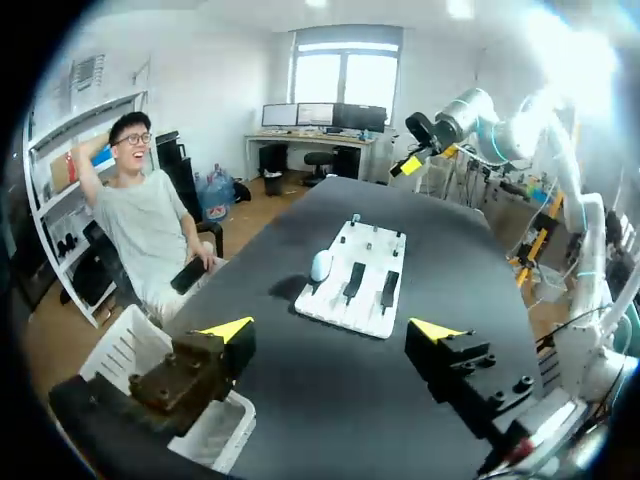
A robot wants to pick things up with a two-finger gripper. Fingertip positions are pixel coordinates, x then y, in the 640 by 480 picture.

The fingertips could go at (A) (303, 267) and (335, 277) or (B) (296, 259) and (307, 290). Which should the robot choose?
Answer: A

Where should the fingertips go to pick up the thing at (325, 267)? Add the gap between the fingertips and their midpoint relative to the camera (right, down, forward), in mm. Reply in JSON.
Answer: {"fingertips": [[308, 266], [331, 276]], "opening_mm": 44, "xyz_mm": [-16, 44, 348]}

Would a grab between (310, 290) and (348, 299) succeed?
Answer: No

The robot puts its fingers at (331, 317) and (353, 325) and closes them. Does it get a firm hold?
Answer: No

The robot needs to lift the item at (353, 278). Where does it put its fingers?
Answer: [[341, 284], [365, 291]]

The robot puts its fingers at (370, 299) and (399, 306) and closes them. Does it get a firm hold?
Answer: Yes

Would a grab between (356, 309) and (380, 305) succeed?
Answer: No

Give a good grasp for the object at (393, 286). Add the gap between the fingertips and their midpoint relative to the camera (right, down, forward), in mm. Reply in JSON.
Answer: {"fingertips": [[374, 296], [397, 301]], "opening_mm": 41, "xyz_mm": [95, 91, 334]}

